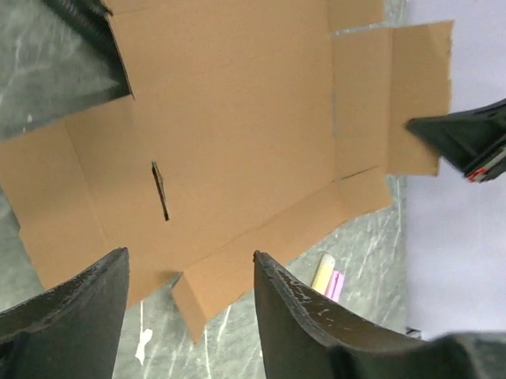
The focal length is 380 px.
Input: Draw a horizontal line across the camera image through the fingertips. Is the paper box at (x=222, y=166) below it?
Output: no
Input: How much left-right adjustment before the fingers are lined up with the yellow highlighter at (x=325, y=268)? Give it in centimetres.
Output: right by 17.5cm
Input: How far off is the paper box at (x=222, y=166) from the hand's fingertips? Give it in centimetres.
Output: 24.7cm
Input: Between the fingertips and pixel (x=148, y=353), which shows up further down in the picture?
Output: pixel (x=148, y=353)
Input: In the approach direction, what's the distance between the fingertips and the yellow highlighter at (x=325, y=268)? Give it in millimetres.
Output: 205mm
